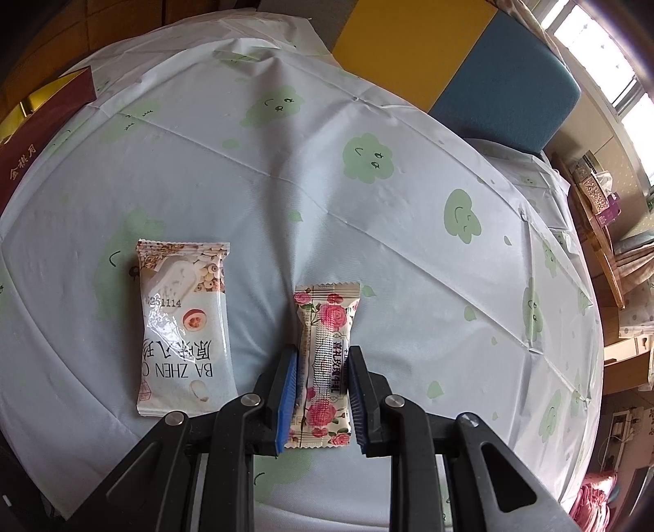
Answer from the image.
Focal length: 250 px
Let me check the distance from point (191, 176) to point (173, 93). Report lengths in centimeters. A rough figure will do. Write numbers in words.
Answer:
Thirteen centimetres
depth of point (293, 329)
Report lengths in centimeters. A rough figure will do. Write numbers in words.
Answer:
Thirteen centimetres
closer one? point (191, 176) / point (173, 93)
Answer:
Point (191, 176)
Between point (397, 231) and point (283, 297), which is nearer the lens?
Answer:
Point (283, 297)
Can you measure point (397, 231) to point (283, 297)? Report lengths in centimeters. A rough figure will do. Write numbers in words.
Answer:
Nine centimetres
what is distance of point (349, 149) to the camera
Report lengths in centimeters. A rough figure will do. Write numbers in words.
Answer:
Eighteen centimetres
